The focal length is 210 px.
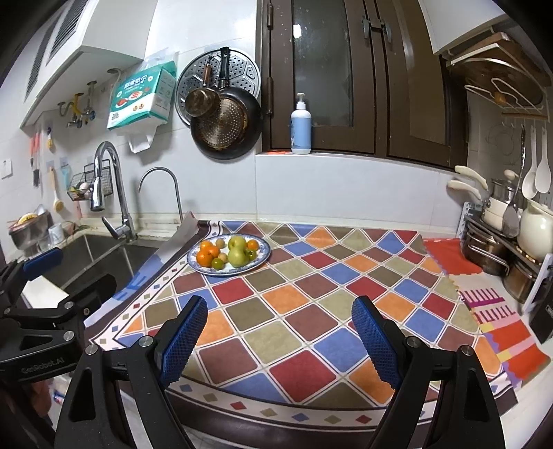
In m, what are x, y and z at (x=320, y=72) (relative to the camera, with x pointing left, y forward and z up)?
(-0.133, 0.526, 0.536)

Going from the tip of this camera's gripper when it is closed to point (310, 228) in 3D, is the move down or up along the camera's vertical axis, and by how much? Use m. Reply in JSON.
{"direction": "up", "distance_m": 0.063}

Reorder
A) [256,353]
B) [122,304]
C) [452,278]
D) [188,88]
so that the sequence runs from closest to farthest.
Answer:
[256,353], [122,304], [452,278], [188,88]

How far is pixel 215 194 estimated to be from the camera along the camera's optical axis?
26.28 inches

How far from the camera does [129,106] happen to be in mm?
453

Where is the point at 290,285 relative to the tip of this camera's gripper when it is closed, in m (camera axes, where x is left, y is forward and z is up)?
(-0.021, 0.310, -0.064)

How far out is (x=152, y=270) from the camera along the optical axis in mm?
487

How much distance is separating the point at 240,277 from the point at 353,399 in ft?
1.109

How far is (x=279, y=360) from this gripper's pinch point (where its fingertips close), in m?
0.199

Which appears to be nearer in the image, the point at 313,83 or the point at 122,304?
the point at 122,304

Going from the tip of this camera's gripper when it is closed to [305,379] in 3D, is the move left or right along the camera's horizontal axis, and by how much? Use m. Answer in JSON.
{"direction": "right", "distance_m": 0.033}

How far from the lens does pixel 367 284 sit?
1.420ft

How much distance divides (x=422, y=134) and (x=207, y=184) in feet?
2.474

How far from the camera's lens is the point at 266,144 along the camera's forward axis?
642 millimetres

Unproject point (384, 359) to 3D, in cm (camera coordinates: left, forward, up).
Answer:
(-4.3, 7.0, -5.0)

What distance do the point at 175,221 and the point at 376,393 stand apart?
2.538 ft

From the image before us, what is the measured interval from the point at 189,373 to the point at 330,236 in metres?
0.514

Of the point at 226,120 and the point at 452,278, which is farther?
the point at 226,120

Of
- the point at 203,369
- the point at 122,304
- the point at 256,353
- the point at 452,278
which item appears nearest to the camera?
the point at 203,369

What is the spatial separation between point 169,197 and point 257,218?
34.2 cm

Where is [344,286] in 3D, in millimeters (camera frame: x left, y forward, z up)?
(-138, 428, -104)

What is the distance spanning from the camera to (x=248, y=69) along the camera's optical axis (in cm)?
48.0

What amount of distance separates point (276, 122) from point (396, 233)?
0.516 meters

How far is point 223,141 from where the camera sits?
551mm

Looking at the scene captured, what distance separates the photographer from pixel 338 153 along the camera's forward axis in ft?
2.032

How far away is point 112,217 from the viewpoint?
30.52 inches

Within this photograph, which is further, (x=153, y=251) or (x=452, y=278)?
(x=153, y=251)
